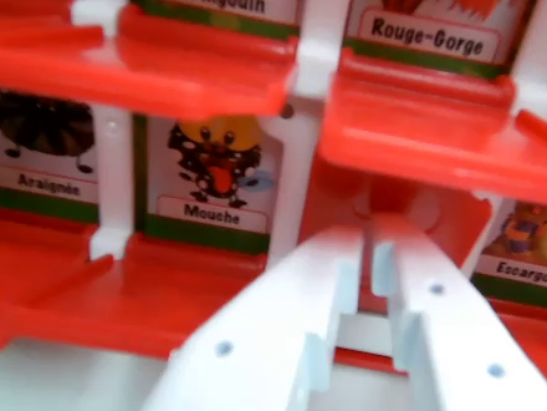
> I want to know how far point (432, 8) is from the camera.
2.3 inches.
> Depth of point (127, 283) from the viewer?
3.0 inches.
> What depth would a depth sensor at the camera report for point (413, 92)?
2.3 inches.
> Estimate how far from the lens point (318, 216) is.
2.9 inches.
> Next, the distance between point (318, 216) and point (127, 283).
1.3 inches.
> distance camera point (106, 122)
2.9 inches.
